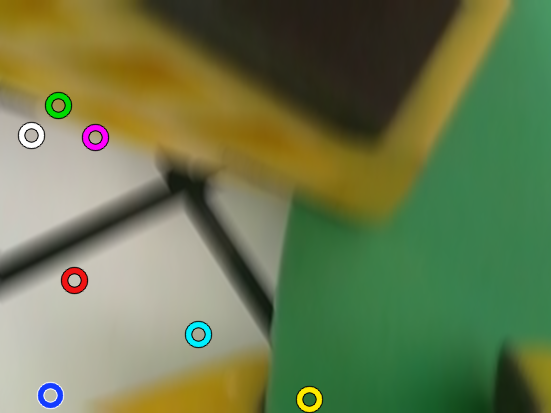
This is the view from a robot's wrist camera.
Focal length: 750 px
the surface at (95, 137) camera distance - 12.8 cm.
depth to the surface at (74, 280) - 11.8 cm.
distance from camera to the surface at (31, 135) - 12.6 cm.
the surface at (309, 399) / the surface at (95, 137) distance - 6.2 cm.
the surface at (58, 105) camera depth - 6.4 cm.
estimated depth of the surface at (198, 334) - 11.9 cm.
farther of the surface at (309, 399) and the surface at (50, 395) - The surface at (50, 395).
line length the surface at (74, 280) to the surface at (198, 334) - 2.0 cm.
